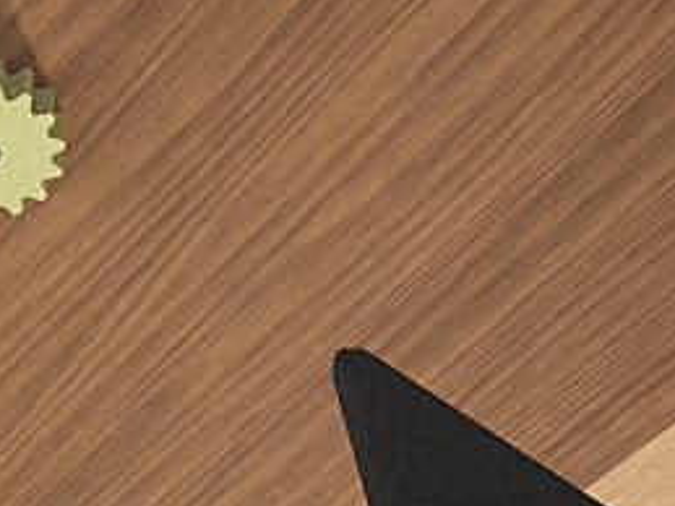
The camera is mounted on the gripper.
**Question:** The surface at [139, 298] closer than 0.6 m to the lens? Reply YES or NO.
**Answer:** YES

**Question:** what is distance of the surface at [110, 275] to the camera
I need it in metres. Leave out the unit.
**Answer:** 0.372

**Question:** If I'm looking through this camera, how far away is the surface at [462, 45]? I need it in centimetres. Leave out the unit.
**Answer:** 35.9

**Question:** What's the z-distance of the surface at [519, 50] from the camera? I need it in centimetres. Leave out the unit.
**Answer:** 36.7

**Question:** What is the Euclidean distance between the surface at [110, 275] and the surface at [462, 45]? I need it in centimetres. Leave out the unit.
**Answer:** 16.3

